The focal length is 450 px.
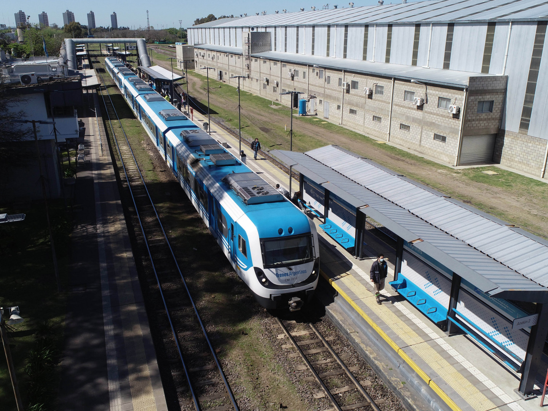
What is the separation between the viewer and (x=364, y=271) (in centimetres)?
1671

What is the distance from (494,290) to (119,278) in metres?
12.5

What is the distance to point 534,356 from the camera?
10230mm

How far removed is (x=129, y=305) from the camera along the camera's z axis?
14732mm

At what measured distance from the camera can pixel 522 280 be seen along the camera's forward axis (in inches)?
393

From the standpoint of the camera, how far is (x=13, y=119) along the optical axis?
820 inches

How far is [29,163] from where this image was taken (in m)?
23.1

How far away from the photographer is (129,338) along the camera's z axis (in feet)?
42.9

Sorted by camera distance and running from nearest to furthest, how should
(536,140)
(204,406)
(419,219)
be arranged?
(204,406), (419,219), (536,140)

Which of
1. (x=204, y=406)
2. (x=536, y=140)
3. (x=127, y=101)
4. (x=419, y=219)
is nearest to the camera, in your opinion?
(x=204, y=406)

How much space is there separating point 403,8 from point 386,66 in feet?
35.5

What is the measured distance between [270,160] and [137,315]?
19.9 metres

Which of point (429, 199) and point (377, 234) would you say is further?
point (377, 234)

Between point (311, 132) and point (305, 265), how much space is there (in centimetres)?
2863

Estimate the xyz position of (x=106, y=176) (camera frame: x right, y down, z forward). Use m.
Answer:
(-10.61, -1.87, 28.22)

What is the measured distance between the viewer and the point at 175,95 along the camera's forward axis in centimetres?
5903

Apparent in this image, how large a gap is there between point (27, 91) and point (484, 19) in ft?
96.2

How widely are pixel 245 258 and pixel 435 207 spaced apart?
6.37 metres

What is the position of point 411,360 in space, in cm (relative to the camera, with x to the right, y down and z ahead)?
(365, 410, 1185)

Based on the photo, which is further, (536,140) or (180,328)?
(536,140)

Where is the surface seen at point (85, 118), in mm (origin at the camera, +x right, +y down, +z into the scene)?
(-19028, -8789, 44991)

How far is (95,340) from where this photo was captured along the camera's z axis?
509 inches

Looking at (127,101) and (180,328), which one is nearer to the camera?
(180,328)
